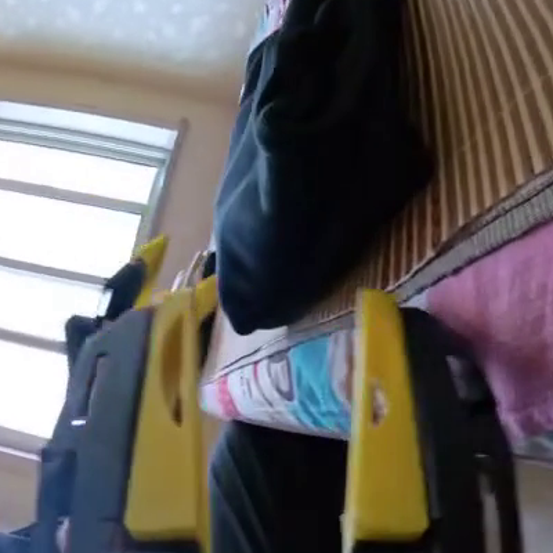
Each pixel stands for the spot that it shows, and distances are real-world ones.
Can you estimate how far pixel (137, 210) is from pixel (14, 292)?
around 0.85 m
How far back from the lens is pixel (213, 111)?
around 2.26 m
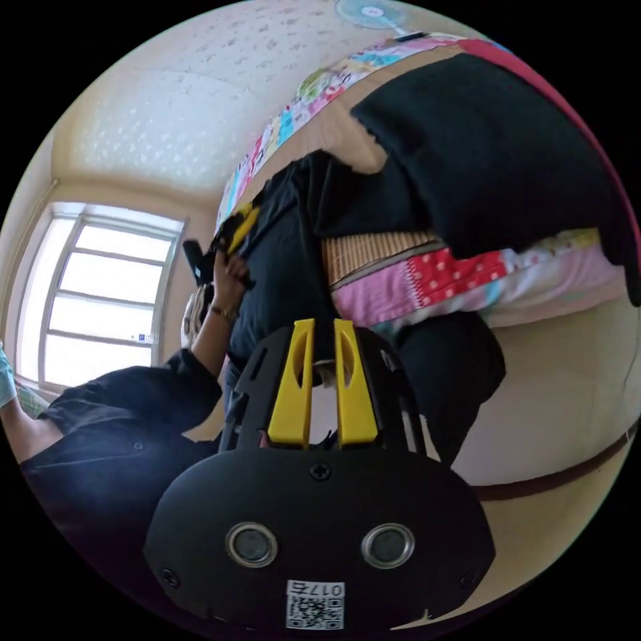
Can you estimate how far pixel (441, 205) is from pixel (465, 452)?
around 0.92 m
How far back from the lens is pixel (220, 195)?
around 1.66 m
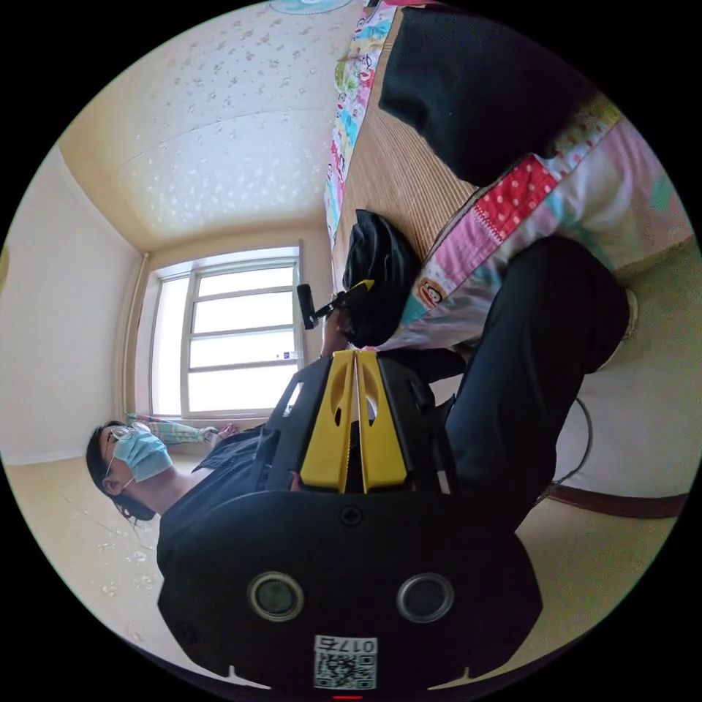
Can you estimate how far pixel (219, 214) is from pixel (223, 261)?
around 0.58 m
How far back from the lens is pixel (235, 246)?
around 1.98 m
